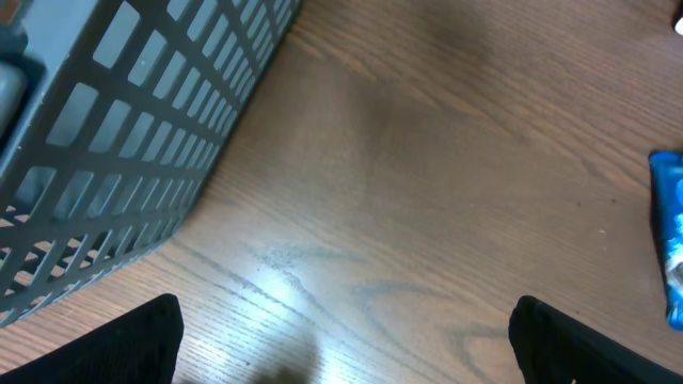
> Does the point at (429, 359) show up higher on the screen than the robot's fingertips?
no
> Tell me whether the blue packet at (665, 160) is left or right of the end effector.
right
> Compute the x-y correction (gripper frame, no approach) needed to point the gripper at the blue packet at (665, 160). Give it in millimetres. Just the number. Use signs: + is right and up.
(348, -60)
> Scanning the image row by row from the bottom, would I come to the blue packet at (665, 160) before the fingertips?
no
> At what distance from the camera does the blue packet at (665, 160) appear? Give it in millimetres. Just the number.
371
